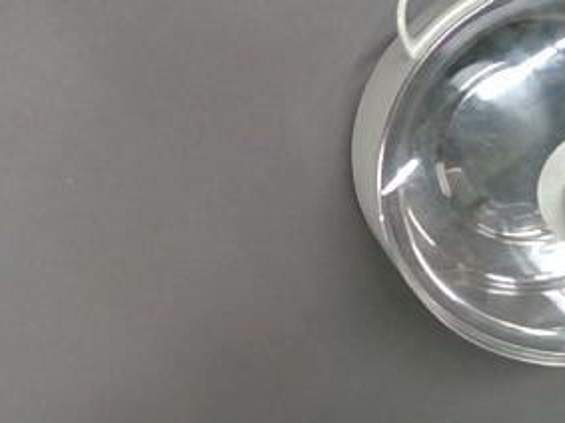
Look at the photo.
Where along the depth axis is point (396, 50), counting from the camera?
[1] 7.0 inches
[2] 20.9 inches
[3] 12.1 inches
2
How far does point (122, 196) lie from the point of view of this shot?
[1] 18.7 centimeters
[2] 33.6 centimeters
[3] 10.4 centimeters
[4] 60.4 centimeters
4
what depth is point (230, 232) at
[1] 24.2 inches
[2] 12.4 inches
1
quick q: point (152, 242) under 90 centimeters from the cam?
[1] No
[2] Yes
2
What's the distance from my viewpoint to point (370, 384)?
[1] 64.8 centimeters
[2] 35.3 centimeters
1
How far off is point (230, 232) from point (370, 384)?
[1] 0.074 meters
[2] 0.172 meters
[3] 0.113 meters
2
